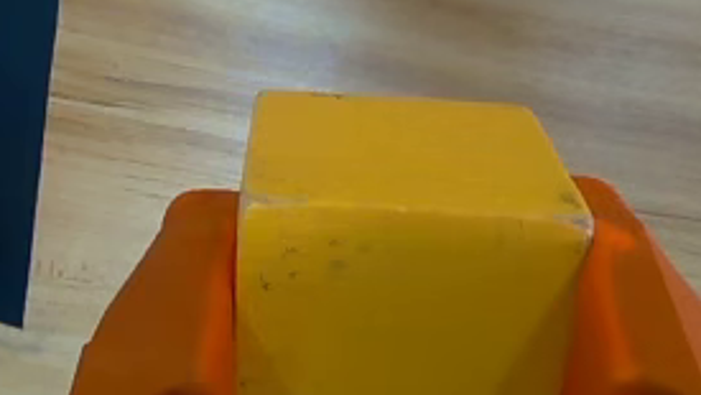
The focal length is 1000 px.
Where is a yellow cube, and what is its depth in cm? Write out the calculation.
Position in the image: (414, 233)
Opposite edges: (238, 272), (572, 289)
Span in the image = √((572 - 238)² + (289 - 272)²) = 334 px
Real span ≈ 4.1 cm
Depth = focal length · real span / span in the image = 1000 · 4.1 / 334 = 12.3 cm
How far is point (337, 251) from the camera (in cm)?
12.1
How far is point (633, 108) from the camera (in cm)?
24.3
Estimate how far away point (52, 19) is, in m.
0.25
